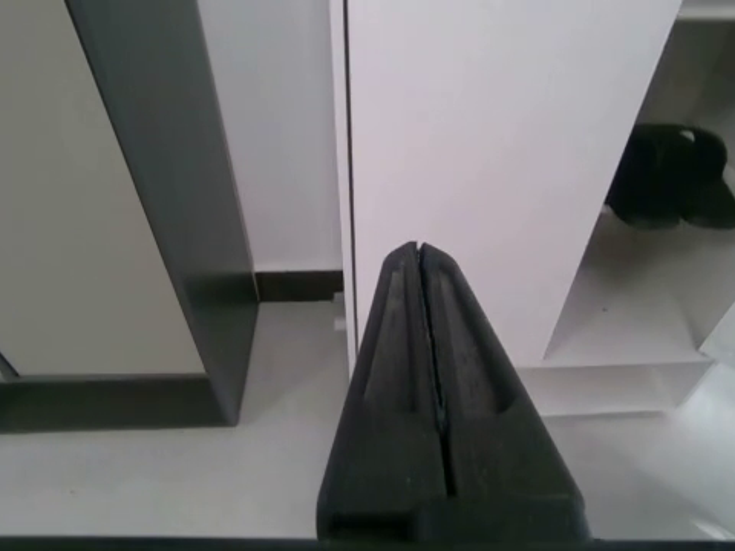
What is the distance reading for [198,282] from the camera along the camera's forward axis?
543mm

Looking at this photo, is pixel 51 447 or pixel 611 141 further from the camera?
pixel 51 447

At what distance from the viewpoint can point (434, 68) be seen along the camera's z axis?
0.354 m

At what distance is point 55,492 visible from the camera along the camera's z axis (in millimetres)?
618

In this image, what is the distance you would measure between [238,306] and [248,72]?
0.305 meters

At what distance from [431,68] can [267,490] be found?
1.707ft

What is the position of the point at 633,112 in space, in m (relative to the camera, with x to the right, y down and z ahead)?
(0.205, -0.126, 0.382)

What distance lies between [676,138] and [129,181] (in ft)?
1.828

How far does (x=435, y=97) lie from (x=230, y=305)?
1.362 ft

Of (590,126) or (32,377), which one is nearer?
(590,126)

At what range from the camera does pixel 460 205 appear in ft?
1.426

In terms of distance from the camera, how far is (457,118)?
380mm

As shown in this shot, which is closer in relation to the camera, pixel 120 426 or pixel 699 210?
pixel 699 210

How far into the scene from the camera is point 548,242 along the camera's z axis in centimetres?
46.6

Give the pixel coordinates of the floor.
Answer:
[120,475]

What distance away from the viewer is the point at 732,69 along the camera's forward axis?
22.18 inches

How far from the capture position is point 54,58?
34.4 centimetres

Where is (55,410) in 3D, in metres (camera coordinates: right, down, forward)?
(-0.401, 0.175, 0.649)
